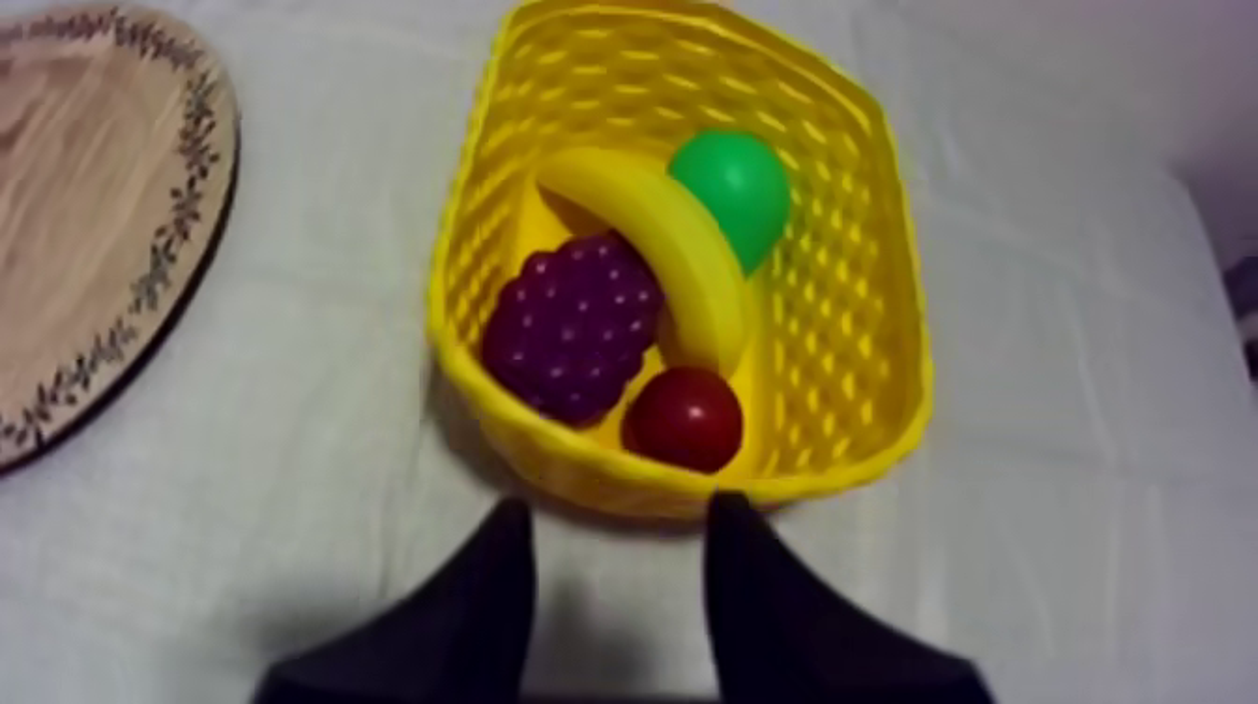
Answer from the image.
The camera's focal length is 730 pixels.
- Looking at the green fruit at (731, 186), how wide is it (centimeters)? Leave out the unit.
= 6.2
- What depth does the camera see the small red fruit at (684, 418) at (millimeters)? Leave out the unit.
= 290
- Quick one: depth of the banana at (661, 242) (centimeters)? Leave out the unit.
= 30.7
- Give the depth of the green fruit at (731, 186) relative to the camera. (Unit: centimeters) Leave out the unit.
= 32.4
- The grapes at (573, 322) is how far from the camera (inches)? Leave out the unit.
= 11.3
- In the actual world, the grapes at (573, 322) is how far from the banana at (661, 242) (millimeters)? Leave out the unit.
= 53
